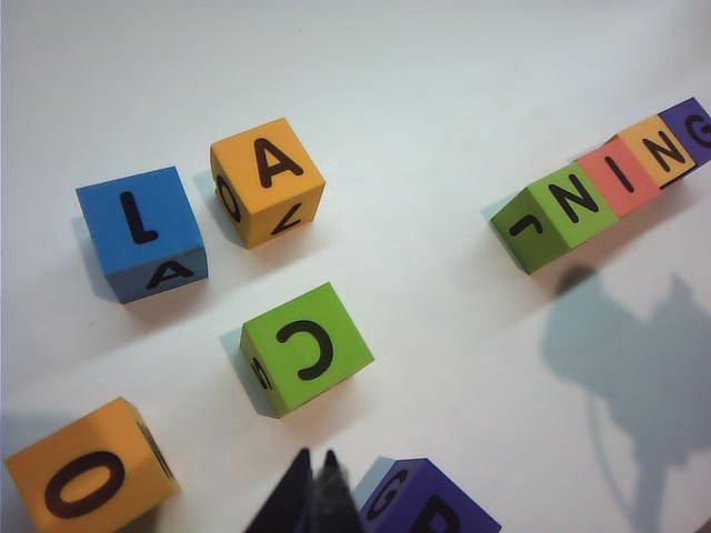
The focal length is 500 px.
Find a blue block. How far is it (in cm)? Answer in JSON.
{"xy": [139, 217], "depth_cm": 26.2}
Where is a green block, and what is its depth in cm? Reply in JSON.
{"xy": [302, 347], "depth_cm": 25.9}
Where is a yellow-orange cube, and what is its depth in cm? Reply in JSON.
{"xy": [270, 183], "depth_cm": 28.8}
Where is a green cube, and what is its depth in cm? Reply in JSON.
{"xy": [561, 210], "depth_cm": 33.5}
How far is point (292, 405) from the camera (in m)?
0.25
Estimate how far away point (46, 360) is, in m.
0.27
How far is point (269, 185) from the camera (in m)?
0.29
